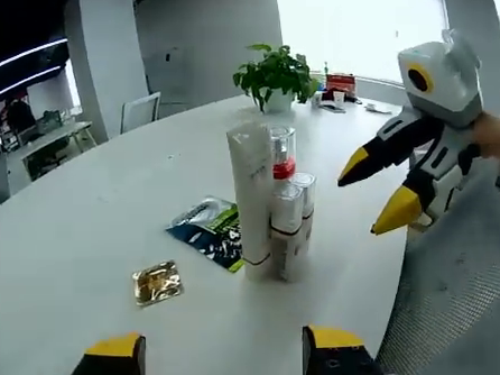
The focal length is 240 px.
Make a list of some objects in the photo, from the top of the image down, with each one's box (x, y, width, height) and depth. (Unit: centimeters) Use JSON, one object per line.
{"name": "green potted plant", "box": [233, 44, 84, 69], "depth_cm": 85.5}
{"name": "red box", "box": [326, 74, 29, 23], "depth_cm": 125.8}
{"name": "white chair", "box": [120, 92, 41, 42], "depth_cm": 119.9}
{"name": "white squeeze tube", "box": [226, 124, 48, 156], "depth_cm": 19.1}
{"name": "white bottle", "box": [289, 173, 27, 83], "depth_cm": 23.1}
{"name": "white bottle", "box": [270, 183, 34, 99], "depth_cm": 21.4}
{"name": "gold foil packet", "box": [132, 260, 51, 47], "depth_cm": 30.4}

